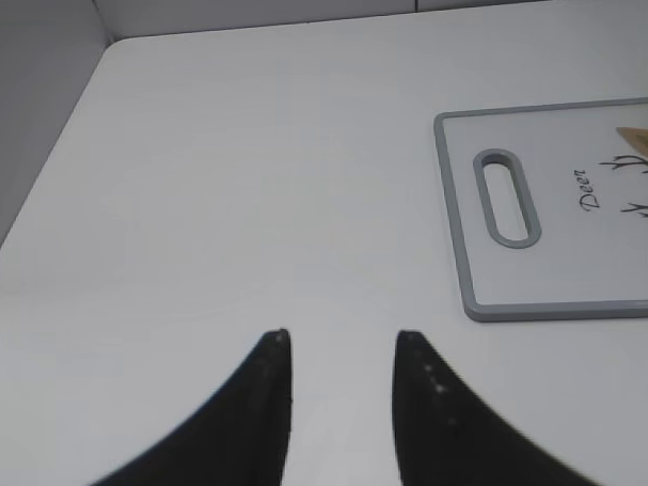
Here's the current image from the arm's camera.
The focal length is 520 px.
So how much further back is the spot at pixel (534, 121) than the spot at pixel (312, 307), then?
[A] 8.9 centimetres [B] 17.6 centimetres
A
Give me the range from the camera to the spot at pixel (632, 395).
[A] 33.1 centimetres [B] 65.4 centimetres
A
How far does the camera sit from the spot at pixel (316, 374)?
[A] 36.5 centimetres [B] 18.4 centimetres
A
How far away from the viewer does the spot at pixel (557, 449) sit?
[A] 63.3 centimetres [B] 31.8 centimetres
B
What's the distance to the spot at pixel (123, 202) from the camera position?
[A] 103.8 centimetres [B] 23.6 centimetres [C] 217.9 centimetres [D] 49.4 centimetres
D
